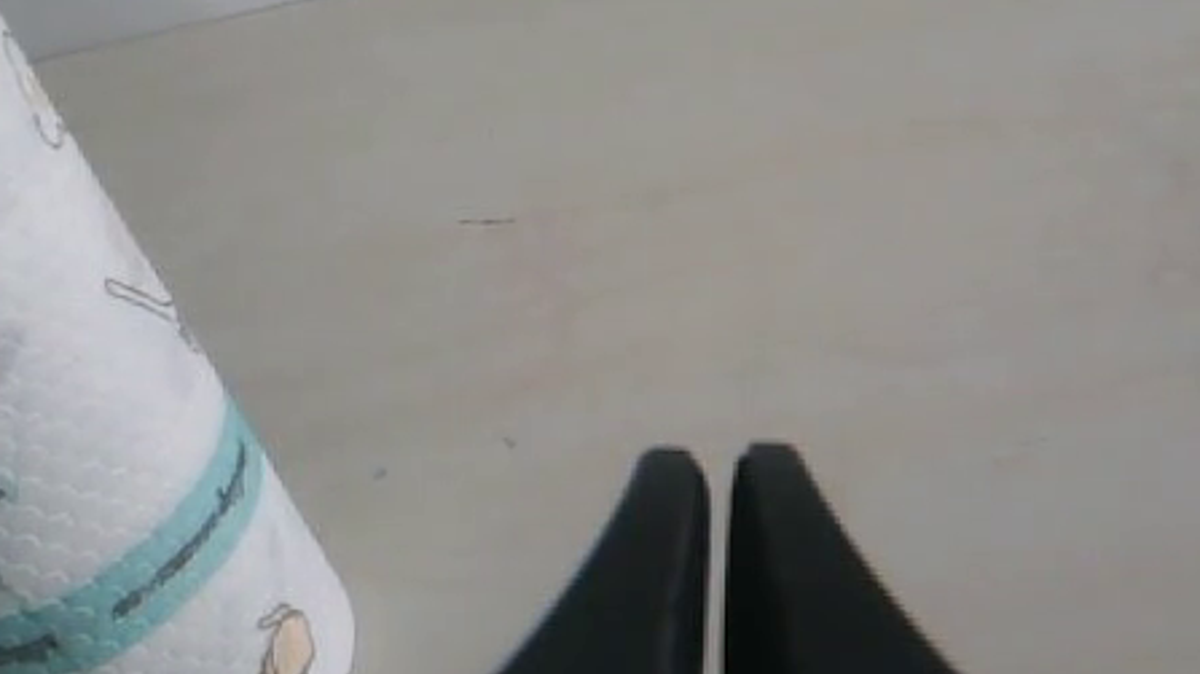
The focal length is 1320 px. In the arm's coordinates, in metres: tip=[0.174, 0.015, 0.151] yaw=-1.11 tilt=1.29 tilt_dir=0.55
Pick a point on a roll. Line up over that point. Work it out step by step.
Roll: pixel (65, 567)
Where the gripper would land: below the picture
Gap right in the picture ≈ -0.157 m
Gap up in the picture ≈ 0.089 m
Picture right, in the arm's axes = (cos(yaw), sin(yaw)) = (cos(-1.11), sin(-1.11)) = (0.445, -0.896)
Picture up, in the arm's axes = (-sin(yaw), cos(yaw)) = (0.896, 0.445)
Move = gap right × picture right + gap up × picture up = -0.157 × (0.445, -0.896) + 0.089 × (0.896, 0.445) = (0.010, 0.180) m
Target = tip + move = (0.174, 0.015) + (0.010, 0.180) = (0.184, 0.195) m
Length of the move = √(0.010² + 0.180²) = 0.180 m
Lined up before moving (within 0.02 m)? 0.180 ≥ 0.02, so no
